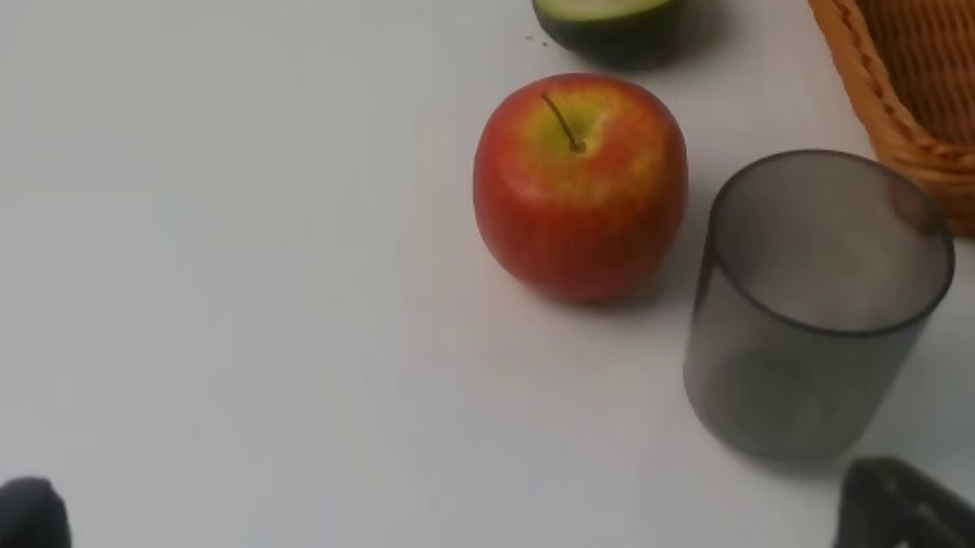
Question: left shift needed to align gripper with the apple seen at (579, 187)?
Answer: Nope.

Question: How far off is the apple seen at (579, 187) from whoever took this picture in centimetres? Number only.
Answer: 40.0

